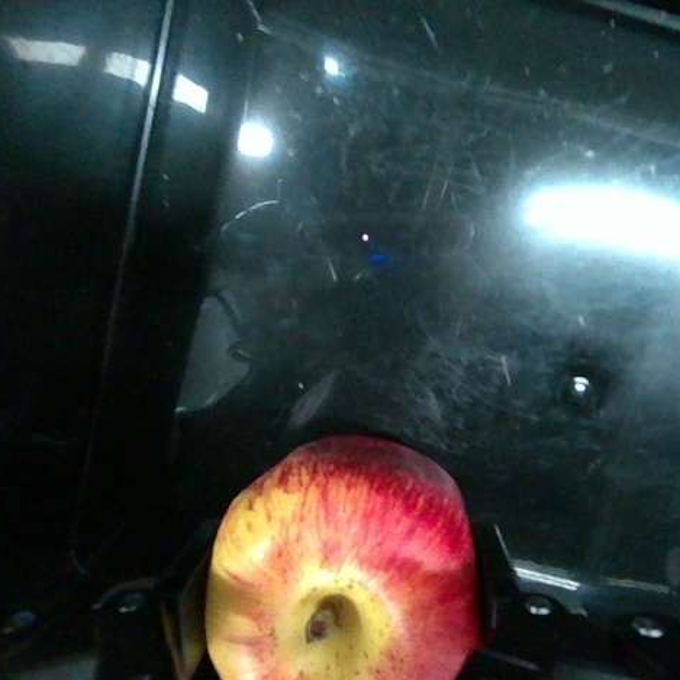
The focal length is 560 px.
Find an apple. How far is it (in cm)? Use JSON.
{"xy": [345, 573], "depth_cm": 12.5}
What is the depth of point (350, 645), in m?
0.128
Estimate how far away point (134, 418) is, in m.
0.182
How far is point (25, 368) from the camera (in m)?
0.143
